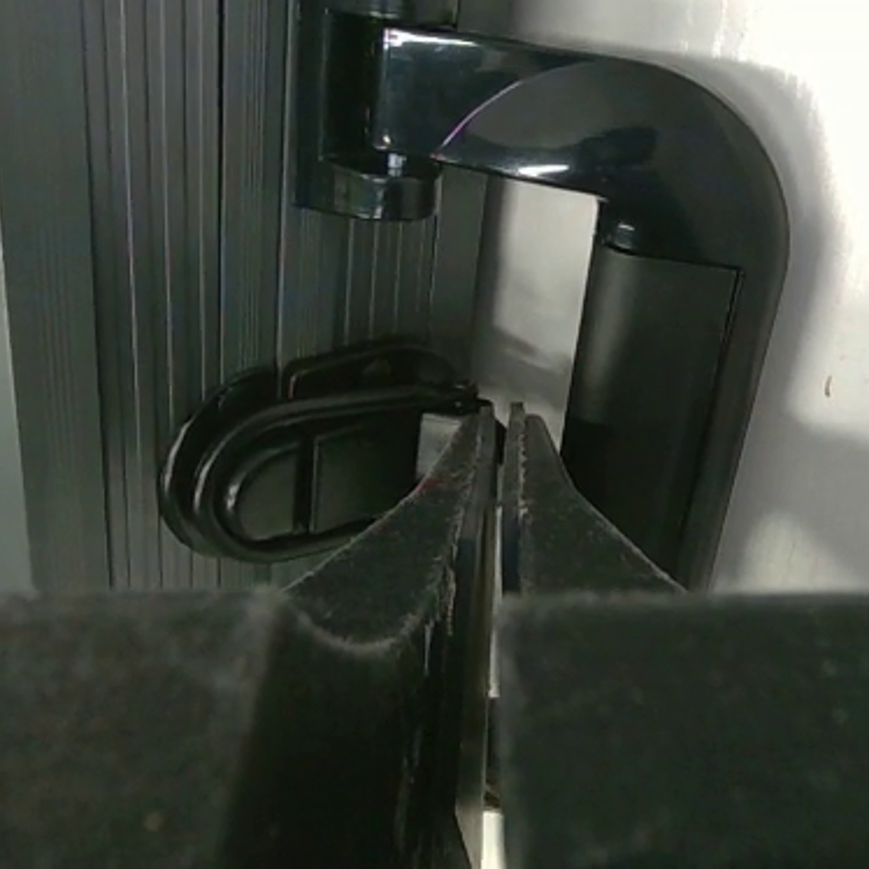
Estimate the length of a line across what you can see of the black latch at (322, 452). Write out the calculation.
Physical size ≈ 4.6 cm
Edge pixels: (160, 489), (418, 431)
Size in the image = √((418 − 160)² + (489 − 431)²) = 264 px
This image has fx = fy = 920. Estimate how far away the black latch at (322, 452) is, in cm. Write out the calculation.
Distance from the camera = focal length × physical size ÷ size in the image = 920 × 4.6 ÷ 264 = 16.0 cm
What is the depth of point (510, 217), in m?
0.193
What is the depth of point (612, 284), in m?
0.145
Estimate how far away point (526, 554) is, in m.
0.090
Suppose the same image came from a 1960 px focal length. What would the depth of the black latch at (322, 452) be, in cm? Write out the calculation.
Distance from the camera = focal length × physical size ÷ size in the image = 1960 × 4.6 ÷ 264 = 34.2 cm
